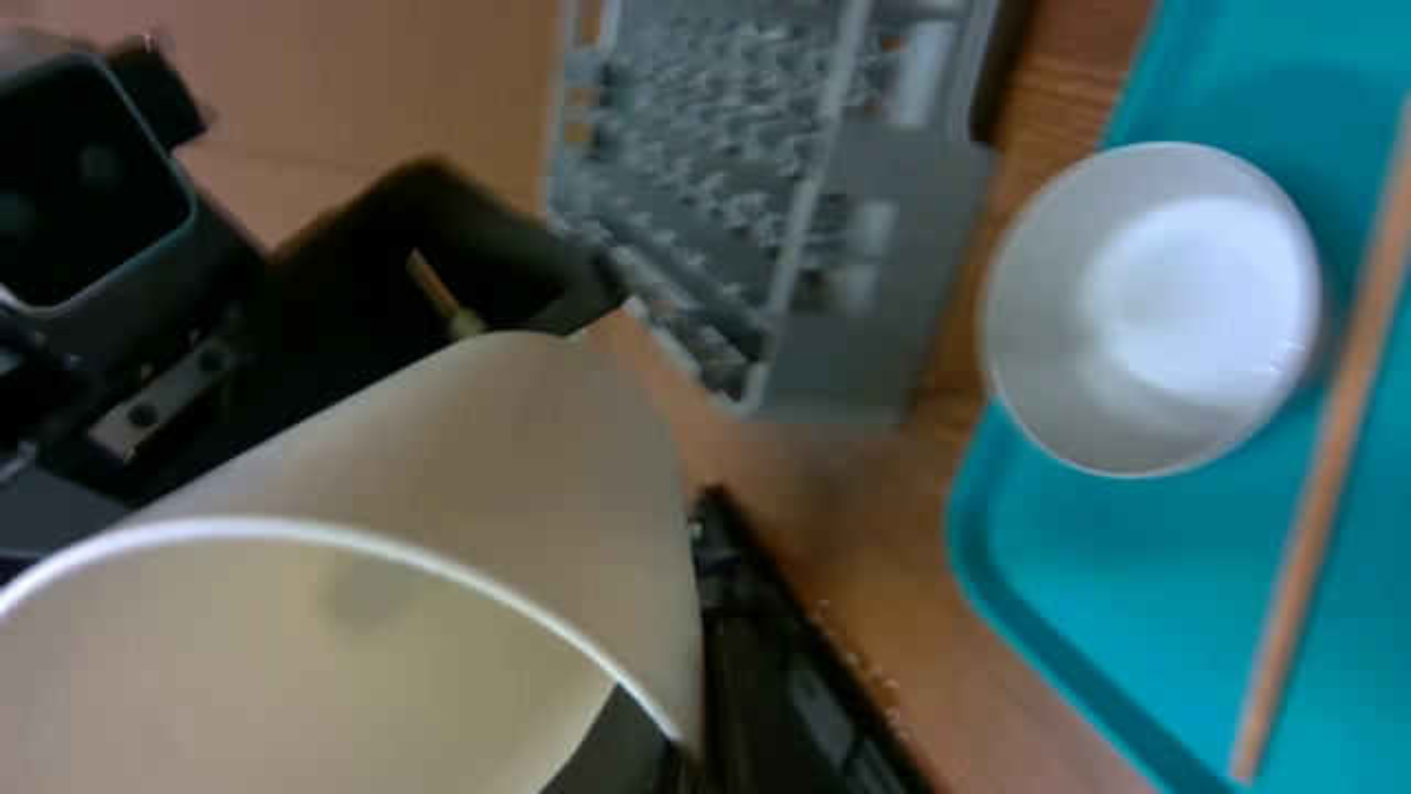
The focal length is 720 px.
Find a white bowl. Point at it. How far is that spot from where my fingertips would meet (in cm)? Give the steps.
Where the fingertips would meet: pixel (697, 657), depth ≈ 9.5 cm
White bowl: pixel (1154, 294), depth ≈ 28.9 cm
Forward = object depth - fingertip depth = 28.9 - 9.5 = 19.4 cm
Right of the fingertips ≈ 18.5 cm
Down from the fingertips ≈ -7.5 cm
Straight-line distance = √(forward² + right² + down²) = √(19.4² + 18.5² + (-7.5)²) = 27.8 cm
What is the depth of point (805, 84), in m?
0.483
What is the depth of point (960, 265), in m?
0.386
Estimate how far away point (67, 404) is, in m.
0.156
